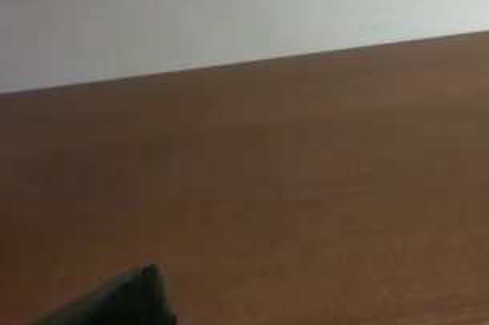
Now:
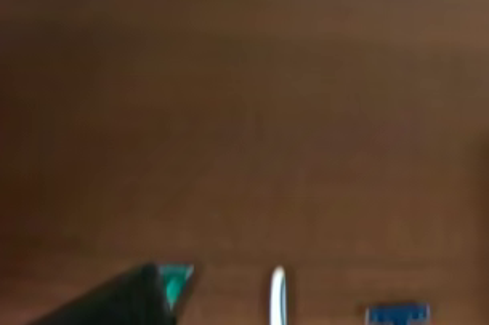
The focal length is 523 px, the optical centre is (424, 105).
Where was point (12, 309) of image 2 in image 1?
out of view
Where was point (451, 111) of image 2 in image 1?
out of view
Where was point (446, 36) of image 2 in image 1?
[473, 86]
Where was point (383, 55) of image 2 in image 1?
[409, 113]
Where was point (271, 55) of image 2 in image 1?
[291, 134]
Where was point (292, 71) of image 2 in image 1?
[314, 143]
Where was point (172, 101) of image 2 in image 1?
[187, 191]
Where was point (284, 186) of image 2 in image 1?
[312, 247]
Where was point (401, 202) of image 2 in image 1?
[452, 239]
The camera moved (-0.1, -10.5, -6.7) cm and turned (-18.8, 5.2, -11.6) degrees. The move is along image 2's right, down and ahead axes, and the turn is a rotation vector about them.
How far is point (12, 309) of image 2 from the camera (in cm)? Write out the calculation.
Same point in image 1: out of view, so can't triangulate
Depth ≈ 33.4 cm
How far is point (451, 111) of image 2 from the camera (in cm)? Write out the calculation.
Same point in image 1: out of view, so can't triangulate
Depth ≈ 48.7 cm
